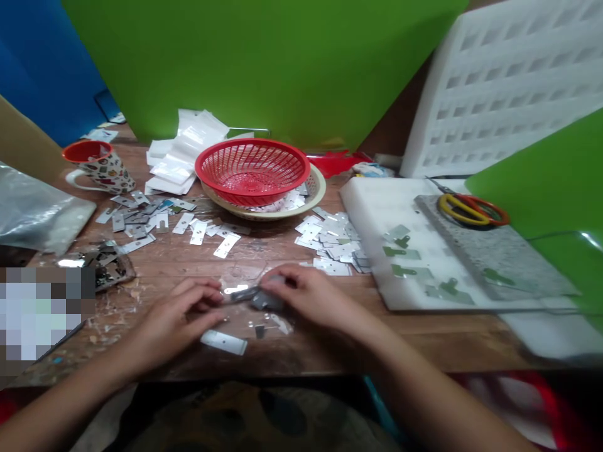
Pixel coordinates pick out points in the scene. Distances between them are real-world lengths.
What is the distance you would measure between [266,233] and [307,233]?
0.276ft

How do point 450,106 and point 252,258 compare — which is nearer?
point 252,258

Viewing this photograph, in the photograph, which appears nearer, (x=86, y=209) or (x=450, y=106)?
(x=86, y=209)

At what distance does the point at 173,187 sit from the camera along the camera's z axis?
374mm

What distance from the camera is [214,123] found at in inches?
16.45

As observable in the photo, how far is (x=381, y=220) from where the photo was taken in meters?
0.422

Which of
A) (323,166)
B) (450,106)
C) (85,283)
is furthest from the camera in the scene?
(323,166)

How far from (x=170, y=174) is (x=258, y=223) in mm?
246

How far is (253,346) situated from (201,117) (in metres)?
0.593

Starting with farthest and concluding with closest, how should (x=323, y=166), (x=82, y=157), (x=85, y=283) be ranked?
1. (x=323, y=166)
2. (x=82, y=157)
3. (x=85, y=283)

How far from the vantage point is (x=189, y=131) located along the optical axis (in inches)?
15.48

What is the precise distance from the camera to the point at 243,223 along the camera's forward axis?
395 mm

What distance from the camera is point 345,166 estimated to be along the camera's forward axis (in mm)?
602

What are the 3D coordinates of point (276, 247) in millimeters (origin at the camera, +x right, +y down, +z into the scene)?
(-50, 55, 385)

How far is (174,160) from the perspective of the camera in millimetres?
385

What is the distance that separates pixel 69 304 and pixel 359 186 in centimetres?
59.5

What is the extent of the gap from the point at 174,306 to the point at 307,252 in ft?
0.855

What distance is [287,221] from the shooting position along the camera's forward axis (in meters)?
0.427

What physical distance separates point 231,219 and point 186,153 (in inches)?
8.92

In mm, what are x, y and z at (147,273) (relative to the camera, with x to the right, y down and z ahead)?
(-257, 109, 281)

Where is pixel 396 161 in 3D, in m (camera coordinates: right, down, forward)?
(0.252, -0.242, 0.643)

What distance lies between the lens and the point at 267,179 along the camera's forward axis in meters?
0.401

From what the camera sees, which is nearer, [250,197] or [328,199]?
[250,197]
